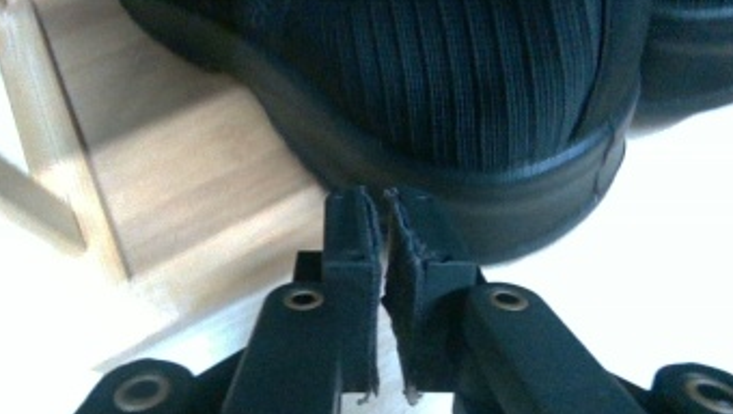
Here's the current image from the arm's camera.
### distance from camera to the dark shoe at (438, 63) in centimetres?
Approximately 10.4 centimetres.

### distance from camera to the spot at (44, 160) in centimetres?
Approximately 16.3 centimetres.

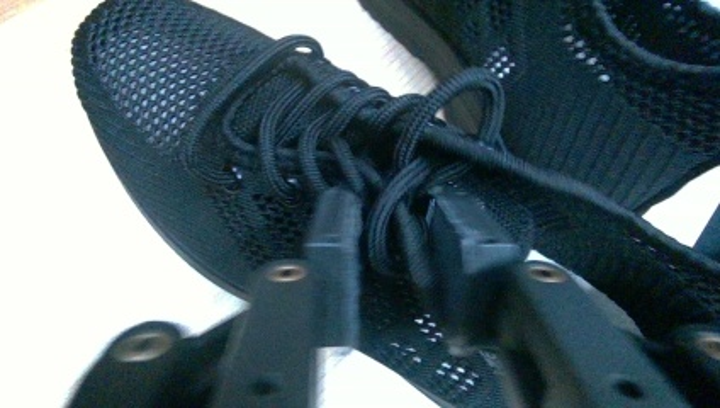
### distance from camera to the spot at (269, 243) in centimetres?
Approximately 11.4 centimetres.

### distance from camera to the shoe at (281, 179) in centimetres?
Approximately 10.4 centimetres.

